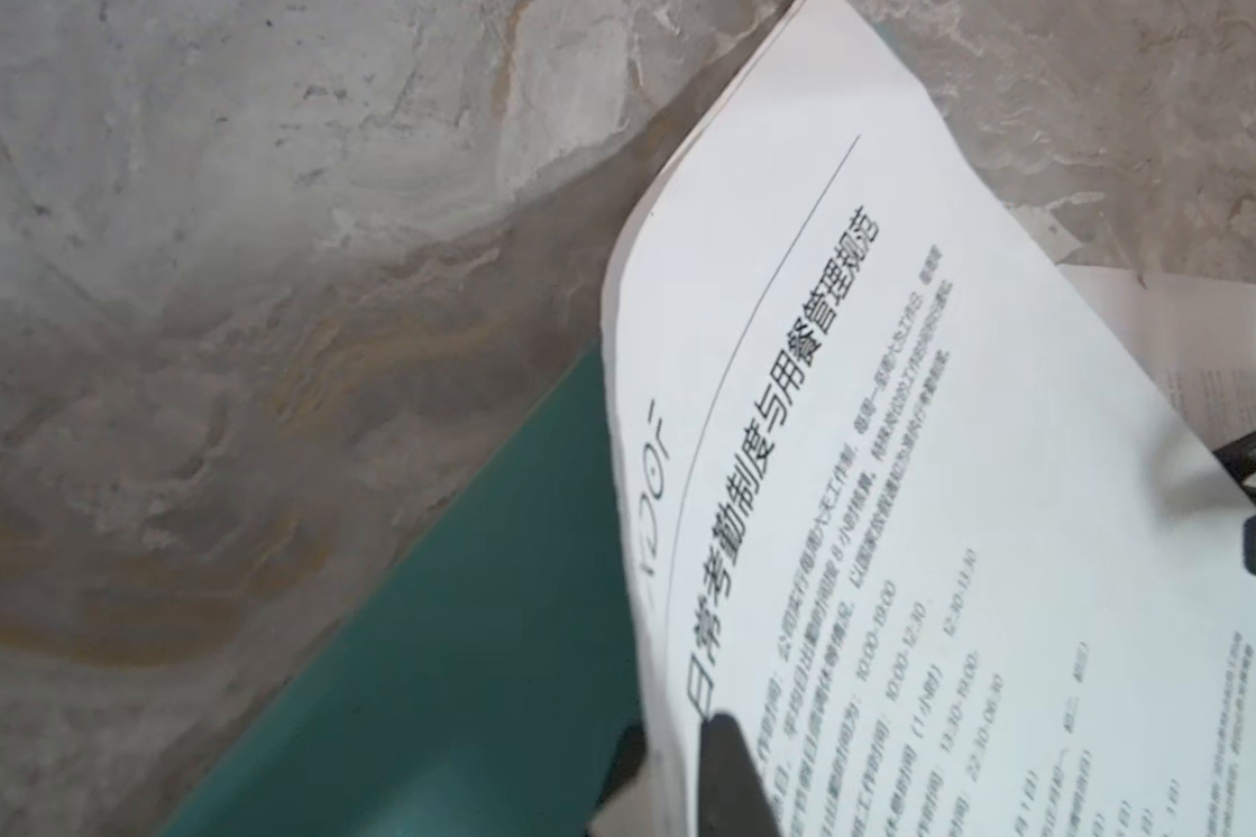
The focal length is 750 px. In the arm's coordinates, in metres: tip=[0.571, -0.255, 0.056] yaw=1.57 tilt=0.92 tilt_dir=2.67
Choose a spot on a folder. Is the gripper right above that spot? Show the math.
Folder: pixel (383, 801)
Going straight down, the gripper lands at: (567, 728)
Error right in the image: about -0.028 m
Error up in the image: about -0.006 m
Image right, in the arm's axes = (cos(yaw), sin(yaw)) = (cos(1.57), sin(1.57)) = (0.001, 1.000)
Image up, in the arm's axes = (-sin(yaw), cos(yaw)) = (-1.000, 0.001)
Move = error right * image right + error up * image up = -0.028 * (0.001, 1.000) + (-0.006) * (-1.000, 0.001) = (0.006, -0.028) m
New position = tip + move = (0.571, -0.255) + (0.006, -0.028) = (0.577, -0.283) m
Distance to move = sqrt(0.006^2 + (-0.028)^2) = 0.029 m
Lined up (within 0.02 m)? 0.029 >= 0.02, so no
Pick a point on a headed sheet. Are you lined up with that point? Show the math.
Headed sheet: pixel (966, 569)
Going straight down, the gripper lands at: (567, 728)
Error right in the image: about 0.098 m
Error up in the image: about 0.024 m
Image right, in the arm's axes = (cos(yaw), sin(yaw)) = (cos(1.57), sin(1.57)) = (0.001, 1.000)
Image up, in the arm's axes = (-sin(yaw), cos(yaw)) = (-1.000, 0.001)
Move = error right * image right + error up * image up = 0.098 * (0.001, 1.000) + 0.024 * (-1.000, 0.001) = (-0.024, 0.098) m
New position = tip + move = (0.571, -0.255) + (-0.024, 0.098) = (0.547, -0.157) m
Distance to move = sqrt((-0.024)^2 + 0.098^2) = 0.101 m
Lined up (within 0.02 m)? 0.101 >= 0.02, so no
